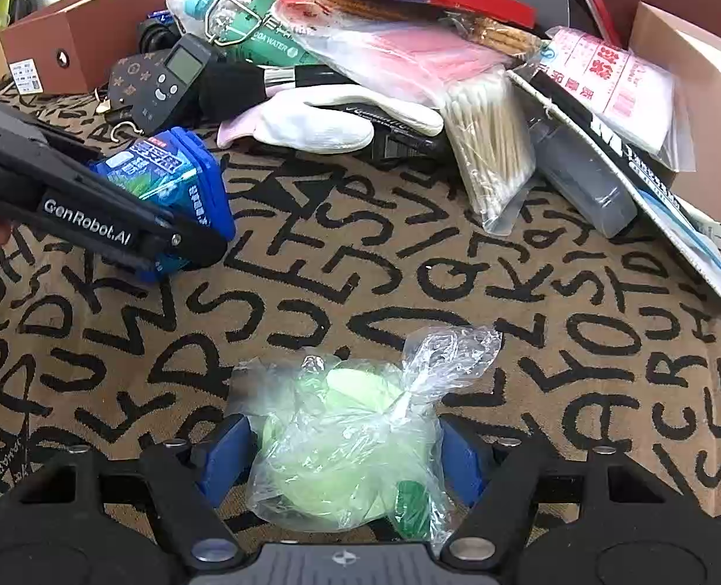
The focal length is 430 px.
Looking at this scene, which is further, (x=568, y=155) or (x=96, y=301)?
(x=568, y=155)

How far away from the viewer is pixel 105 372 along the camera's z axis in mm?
170

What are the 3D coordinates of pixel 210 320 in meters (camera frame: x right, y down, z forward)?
(-0.068, 0.012, 0.191)

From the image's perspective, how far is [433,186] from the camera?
0.848ft

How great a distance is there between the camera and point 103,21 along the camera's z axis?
35.0 centimetres

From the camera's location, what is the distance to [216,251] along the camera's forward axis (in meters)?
0.20

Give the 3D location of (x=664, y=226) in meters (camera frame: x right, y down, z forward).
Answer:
(0.161, -0.037, 0.190)

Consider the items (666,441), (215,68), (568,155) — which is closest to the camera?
(666,441)

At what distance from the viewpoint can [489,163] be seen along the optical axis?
0.767 feet

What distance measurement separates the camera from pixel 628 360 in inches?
7.05

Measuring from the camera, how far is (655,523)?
0.05 metres

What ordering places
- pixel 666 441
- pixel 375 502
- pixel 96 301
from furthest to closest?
1. pixel 96 301
2. pixel 666 441
3. pixel 375 502

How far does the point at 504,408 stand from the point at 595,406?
0.04 meters

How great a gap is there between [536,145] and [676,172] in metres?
0.10

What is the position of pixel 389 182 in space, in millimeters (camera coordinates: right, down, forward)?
(18, -66, 259)

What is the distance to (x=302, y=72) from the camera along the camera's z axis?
26.4cm

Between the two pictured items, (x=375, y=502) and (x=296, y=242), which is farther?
(x=296, y=242)

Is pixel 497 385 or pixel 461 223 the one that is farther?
pixel 461 223

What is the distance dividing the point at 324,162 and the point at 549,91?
15.0cm

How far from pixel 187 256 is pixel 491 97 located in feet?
0.60

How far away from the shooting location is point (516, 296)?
20.5cm

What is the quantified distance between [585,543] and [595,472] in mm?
26

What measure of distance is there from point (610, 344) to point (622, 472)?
132 millimetres
